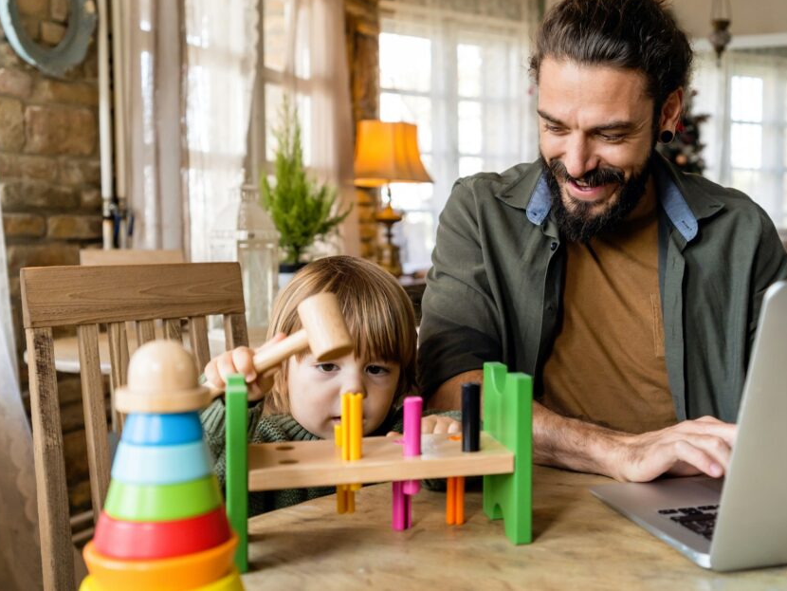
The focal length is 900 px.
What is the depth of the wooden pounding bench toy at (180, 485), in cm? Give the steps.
Opposite edges: (113, 454), (531, 452)
Actual size ~ 30.0 cm
Size in pixels = sqrt((531 - 113)**2 + (454 - 452)**2) = 418 px
Depth = focal length * actual size / size in pixels = 900 * 30.0 / 418 = 64.6 cm
